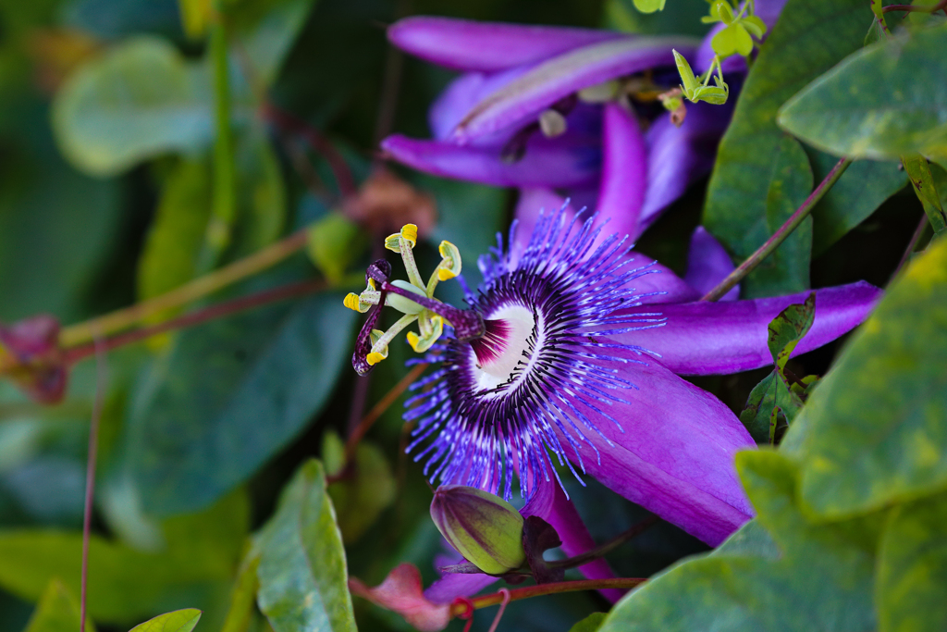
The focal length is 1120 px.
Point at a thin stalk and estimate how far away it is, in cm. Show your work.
Location: (220, 148)
Edges: (212, 267), (220, 2)
Apparent size = sqrt((220 - 212)^2 + (267 - 2)^2) = 265 px
Real size: about 6.0 cm
Distance from the camera = focal length * real size / apparent size = 1120 * 6.0 / 265 = 25.4 cm
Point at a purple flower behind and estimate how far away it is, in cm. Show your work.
Location: (572, 91)
Edges: (390, 40), (719, 133)
Apparent size = sqrt((719 - 390)^2 + (133 - 40)^2) = 342 px
Real size: about 5.9 cm
Distance from the camera = focal length * real size / apparent size = 1120 * 5.9 / 342 = 19.3 cm
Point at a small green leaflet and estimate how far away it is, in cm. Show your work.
Location: (778, 385)
Edges: (760, 441), (810, 293)
Apparent size = sqrt((810 - 760)^2 + (441 - 293)^2) = 156 px
Real size: about 2.1 cm
Distance from the camera = focal length * real size / apparent size = 1120 * 2.1 / 156 = 15.1 cm
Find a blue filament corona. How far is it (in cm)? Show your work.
Location: (546, 365)
Edges: (461, 482), (614, 235)
Apparent size = sqrt((614 - 461)^2 + (482 - 235)^2) = 291 px
Real size: about 4.6 cm
Distance from the camera = focal length * real size / apparent size = 1120 * 4.6 / 291 = 17.7 cm
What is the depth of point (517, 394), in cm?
17.7
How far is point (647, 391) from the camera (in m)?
0.159
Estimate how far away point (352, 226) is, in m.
0.244
